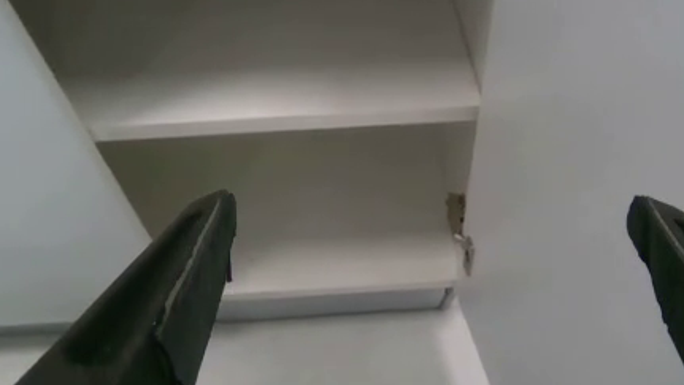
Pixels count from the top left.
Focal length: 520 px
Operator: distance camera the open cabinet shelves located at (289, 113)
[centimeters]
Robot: roughly 50.3 cm
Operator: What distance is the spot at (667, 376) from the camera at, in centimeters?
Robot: roughly 26.5 cm
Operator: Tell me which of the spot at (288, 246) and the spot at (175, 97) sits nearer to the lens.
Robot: the spot at (175, 97)
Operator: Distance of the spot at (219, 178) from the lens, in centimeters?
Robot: roughly 81.3 cm
